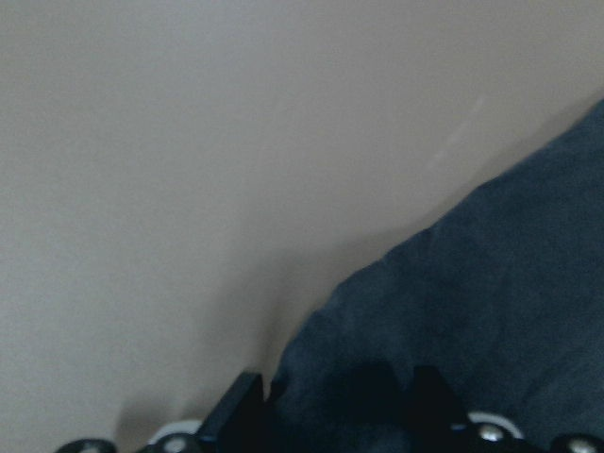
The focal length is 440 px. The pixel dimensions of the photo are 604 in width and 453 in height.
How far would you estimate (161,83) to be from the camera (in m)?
0.165

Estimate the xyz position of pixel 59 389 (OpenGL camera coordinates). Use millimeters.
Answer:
(-77, -51, -140)

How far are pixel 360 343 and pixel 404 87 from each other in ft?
0.362

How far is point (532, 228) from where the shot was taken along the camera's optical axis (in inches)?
7.51

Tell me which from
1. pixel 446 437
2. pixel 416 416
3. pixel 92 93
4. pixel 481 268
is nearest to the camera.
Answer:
pixel 446 437

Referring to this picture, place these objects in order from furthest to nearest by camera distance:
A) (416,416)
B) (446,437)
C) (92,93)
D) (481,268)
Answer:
(481,268), (92,93), (416,416), (446,437)

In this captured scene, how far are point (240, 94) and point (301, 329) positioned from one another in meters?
0.092

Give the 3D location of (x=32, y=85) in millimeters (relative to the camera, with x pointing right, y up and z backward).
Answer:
(-95, 51, -154)

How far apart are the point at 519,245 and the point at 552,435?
75 mm

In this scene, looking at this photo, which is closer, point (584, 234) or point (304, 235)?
point (304, 235)

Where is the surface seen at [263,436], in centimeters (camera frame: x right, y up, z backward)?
(-1.3, -6.8, -14.3)

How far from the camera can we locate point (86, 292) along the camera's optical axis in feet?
0.483

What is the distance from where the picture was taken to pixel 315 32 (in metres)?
0.185

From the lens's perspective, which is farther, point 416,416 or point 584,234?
point 584,234

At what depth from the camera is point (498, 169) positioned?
20.4 cm

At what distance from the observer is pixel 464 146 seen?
0.199 metres

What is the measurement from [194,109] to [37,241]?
7.1 centimetres

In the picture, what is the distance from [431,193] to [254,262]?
84 mm

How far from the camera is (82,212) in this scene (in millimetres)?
152

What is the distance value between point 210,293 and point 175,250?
0.066ft

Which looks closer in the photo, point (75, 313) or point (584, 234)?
point (75, 313)

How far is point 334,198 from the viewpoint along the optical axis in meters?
0.176

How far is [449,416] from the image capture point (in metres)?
0.113
